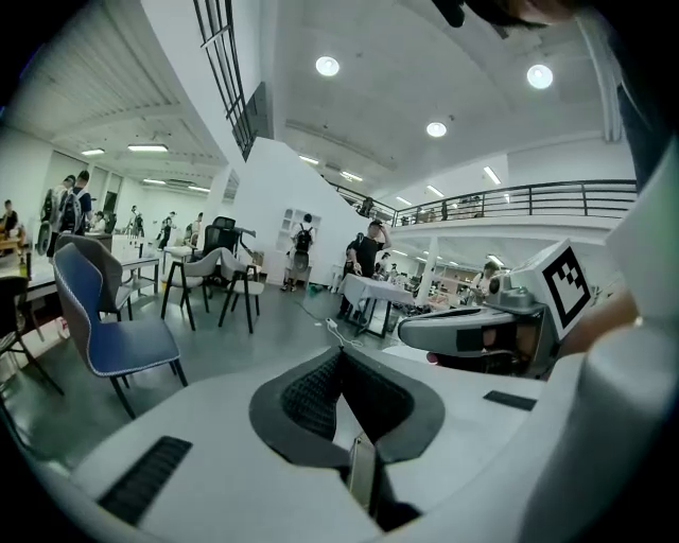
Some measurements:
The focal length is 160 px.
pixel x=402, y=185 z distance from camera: 7.8 m
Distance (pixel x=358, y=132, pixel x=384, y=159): 1.9 m
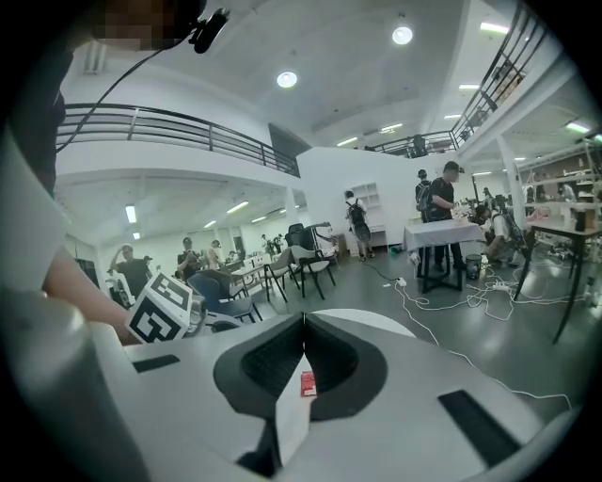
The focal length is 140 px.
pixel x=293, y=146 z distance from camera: 6.6 m
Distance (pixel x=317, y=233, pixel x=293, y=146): 5.7 m
